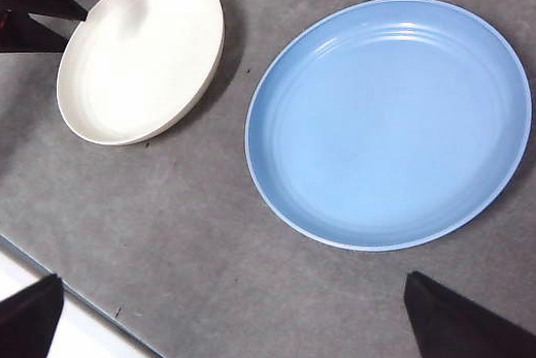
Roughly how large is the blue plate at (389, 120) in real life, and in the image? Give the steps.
Physical size ≈ 19.6 cm
Opposite edges: (259, 189), (517, 60)
Size in the image = sqrt((517 - 259)^2 + (189 - 60)^2) = 288 px
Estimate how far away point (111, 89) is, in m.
0.499
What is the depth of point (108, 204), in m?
0.453
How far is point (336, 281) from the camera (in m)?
0.336
